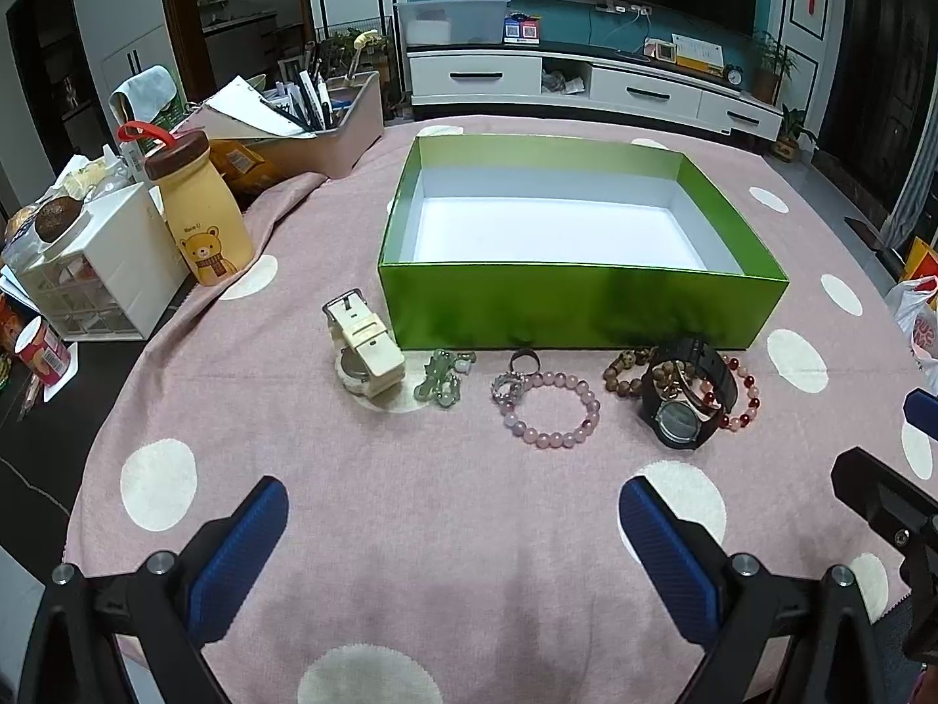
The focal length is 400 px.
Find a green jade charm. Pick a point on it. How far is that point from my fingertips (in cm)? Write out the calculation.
Where the fingertips would meet: pixel (450, 468), depth ≈ 13.1 cm
Green jade charm: pixel (442, 377), depth ≈ 25.2 cm
Ahead = object depth - fingertip depth = 25.2 - 13.1 = 12.1 cm
Right of the fingertips ≈ -0.6 cm
Down from the fingertips ≈ -2.6 cm
Total distance = √(ahead² + right² + down²) = √(12.1² + (-0.6)² + (-2.6)²) = 12.4 cm
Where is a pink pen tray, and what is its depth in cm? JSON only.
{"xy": [320, 125], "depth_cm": 42.5}
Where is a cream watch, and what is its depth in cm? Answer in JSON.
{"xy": [363, 348], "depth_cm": 21.1}
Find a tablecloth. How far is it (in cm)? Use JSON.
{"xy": [451, 578], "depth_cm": 18.4}
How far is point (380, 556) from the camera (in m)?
0.193
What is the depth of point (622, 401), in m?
0.243
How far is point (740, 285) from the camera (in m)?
0.210
